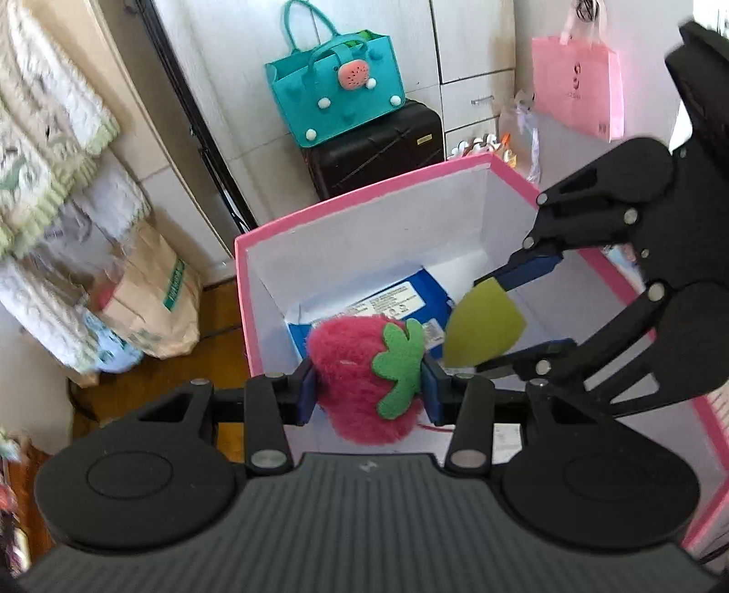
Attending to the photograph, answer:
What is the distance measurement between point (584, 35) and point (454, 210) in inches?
34.37

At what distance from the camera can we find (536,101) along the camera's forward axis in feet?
2.919

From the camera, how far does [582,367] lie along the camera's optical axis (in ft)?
0.389

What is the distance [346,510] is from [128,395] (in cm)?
136.6

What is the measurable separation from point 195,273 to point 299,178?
1.522 feet

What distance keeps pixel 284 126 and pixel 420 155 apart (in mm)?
384

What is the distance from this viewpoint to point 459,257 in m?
0.312

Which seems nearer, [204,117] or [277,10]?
[277,10]

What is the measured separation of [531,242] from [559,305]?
0.275 ft

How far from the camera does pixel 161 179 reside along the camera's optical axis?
893 millimetres

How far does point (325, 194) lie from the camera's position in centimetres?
83.6

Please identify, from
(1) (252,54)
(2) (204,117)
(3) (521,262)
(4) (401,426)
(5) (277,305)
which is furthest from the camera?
(2) (204,117)

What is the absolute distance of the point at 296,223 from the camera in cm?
23.0

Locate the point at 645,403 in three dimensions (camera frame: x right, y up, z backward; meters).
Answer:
(0.104, -0.045, -0.089)

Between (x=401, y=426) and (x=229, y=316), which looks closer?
(x=401, y=426)

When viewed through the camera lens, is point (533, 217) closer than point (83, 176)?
Yes

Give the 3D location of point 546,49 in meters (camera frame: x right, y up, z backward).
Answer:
(0.524, 0.679, -0.720)

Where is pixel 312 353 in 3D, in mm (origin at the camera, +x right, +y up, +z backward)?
(-22, -29, -136)

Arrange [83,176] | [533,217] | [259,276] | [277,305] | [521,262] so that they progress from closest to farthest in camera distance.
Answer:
[521,262]
[533,217]
[259,276]
[277,305]
[83,176]

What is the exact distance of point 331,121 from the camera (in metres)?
0.726

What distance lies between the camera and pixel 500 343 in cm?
16.5

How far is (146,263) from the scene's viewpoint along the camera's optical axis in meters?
0.802

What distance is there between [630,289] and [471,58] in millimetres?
1073
